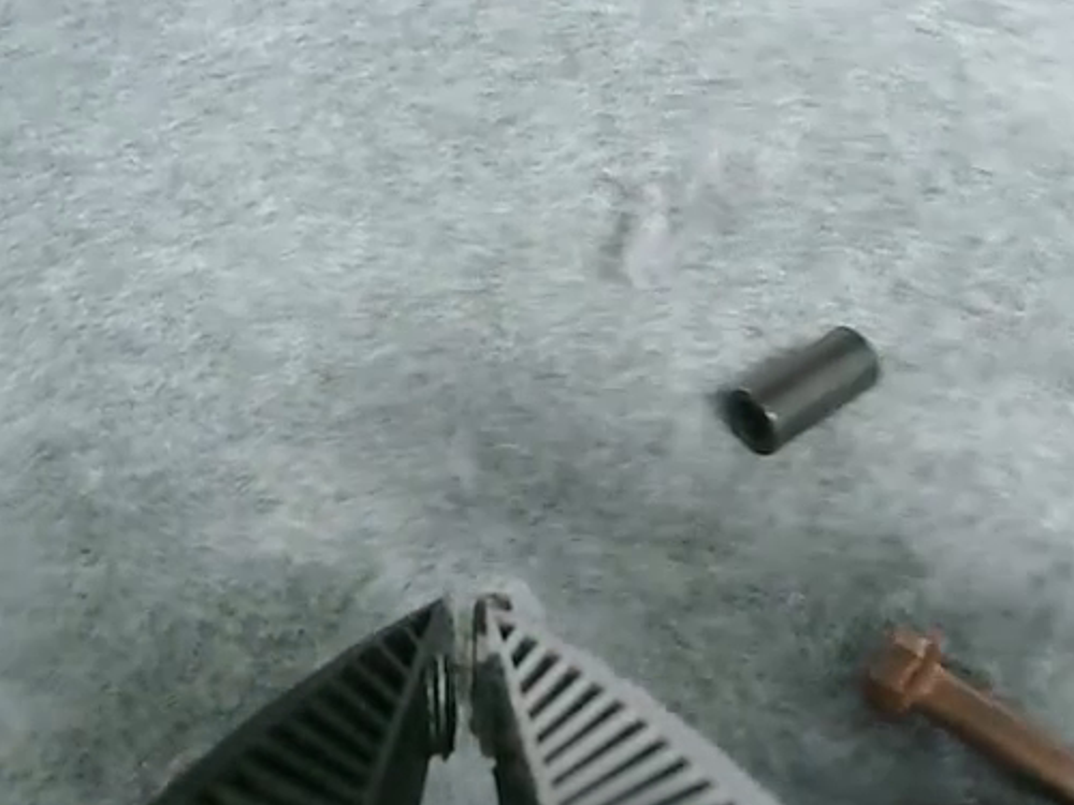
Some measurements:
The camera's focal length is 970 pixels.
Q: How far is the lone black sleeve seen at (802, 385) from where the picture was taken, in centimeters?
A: Roughly 22.7 centimeters.
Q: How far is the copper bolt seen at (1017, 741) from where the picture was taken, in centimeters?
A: Roughly 17.9 centimeters.
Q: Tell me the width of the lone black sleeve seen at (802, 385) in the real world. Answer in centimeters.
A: I'd put it at 1.9 centimeters.
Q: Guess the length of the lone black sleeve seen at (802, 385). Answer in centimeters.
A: Around 3.8 centimeters long.
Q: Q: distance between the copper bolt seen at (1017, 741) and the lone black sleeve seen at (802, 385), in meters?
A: Roughly 0.089 meters in a straight line.
